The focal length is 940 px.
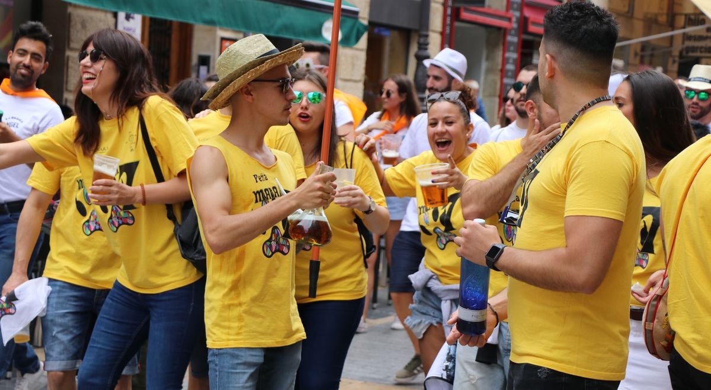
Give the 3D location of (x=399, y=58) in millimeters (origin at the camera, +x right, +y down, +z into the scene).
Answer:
(762, -2396, 16375)

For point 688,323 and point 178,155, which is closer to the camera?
point 688,323

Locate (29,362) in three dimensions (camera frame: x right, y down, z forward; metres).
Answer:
(-2.20, 1.13, 6.30)

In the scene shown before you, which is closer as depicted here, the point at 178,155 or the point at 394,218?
the point at 178,155

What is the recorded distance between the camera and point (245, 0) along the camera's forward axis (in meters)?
9.08

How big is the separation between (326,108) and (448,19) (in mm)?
13482

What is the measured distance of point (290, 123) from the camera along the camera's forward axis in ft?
16.6

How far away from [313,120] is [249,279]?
1499 millimetres

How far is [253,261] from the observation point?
371 centimetres

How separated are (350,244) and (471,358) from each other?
3.25 feet

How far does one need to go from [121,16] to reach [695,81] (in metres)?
5.88

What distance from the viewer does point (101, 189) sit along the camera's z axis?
410cm

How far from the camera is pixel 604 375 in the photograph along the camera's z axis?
9.43ft

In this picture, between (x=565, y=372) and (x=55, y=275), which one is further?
(x=55, y=275)

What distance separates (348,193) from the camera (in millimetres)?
4449

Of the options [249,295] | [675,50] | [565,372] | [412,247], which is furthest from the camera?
[675,50]

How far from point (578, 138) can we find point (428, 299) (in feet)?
9.43

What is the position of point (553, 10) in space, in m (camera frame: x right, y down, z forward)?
(0.63, -0.59, 2.98)

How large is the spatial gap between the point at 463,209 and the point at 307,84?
1.20 meters

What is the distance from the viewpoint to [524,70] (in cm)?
760

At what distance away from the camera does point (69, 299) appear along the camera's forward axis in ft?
15.5

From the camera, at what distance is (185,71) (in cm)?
1238

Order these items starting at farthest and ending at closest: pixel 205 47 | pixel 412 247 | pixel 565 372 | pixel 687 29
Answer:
pixel 687 29 → pixel 205 47 → pixel 412 247 → pixel 565 372
